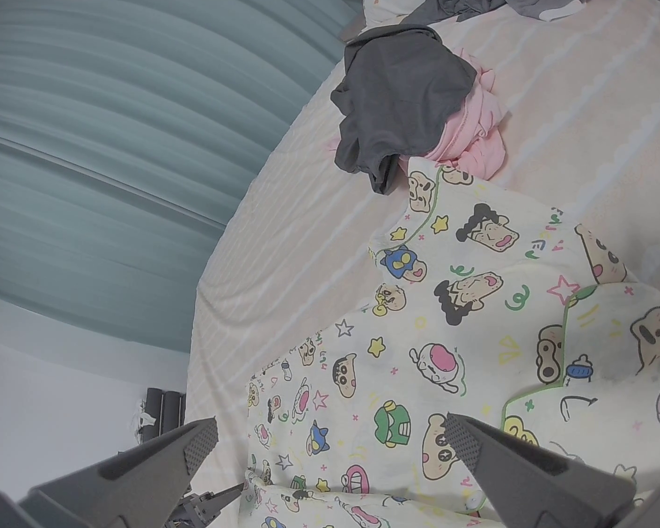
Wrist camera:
depth check: the spot at <356, 455> beyond the spot at <141, 253>?

no

Which one's further back, the spot at <216, 356> or the spot at <127, 310>?

the spot at <127, 310>

What's the distance between the spot at <141, 253> and the spot at <216, 356>? No need to be exact.

roughly 1.3 m

whether the spot at <185, 338> is farther from the viewer than the spot at <239, 233>

yes

How far does the camera sit from the spot at <124, 368>? No need to be exact.

roughly 1.7 m

